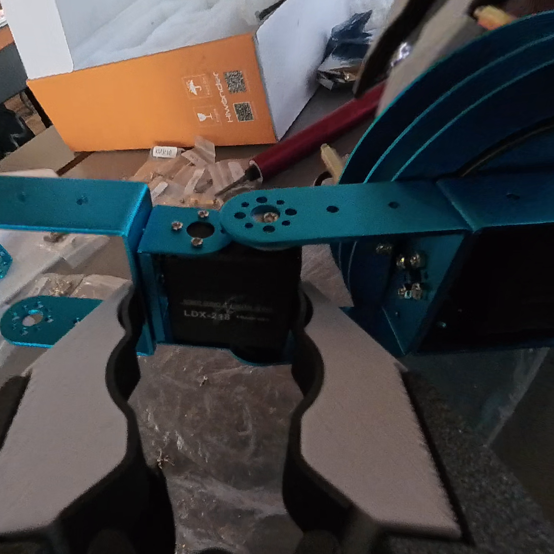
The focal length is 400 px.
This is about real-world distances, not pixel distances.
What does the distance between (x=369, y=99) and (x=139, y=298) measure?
0.30 metres

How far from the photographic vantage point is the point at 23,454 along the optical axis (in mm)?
63

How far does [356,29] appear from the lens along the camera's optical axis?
436 mm

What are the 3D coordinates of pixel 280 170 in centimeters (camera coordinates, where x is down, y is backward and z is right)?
(-8.2, -33.8, -0.1)

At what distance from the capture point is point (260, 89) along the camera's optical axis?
0.34 meters

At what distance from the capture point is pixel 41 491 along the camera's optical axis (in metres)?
0.06

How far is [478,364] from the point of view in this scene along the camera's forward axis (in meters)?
0.19

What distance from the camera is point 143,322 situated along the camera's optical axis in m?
0.12

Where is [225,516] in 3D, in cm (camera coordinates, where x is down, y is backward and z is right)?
(10.3, -16.1, -2.3)

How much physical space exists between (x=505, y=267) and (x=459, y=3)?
0.596ft

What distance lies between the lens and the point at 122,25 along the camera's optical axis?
0.53 metres

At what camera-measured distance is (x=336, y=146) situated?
1.146 ft

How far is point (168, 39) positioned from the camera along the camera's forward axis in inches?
17.91

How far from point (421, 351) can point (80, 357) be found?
11.5cm

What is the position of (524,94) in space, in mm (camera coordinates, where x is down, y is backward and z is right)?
(-42, -113, 58)

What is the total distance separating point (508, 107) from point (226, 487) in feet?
0.54
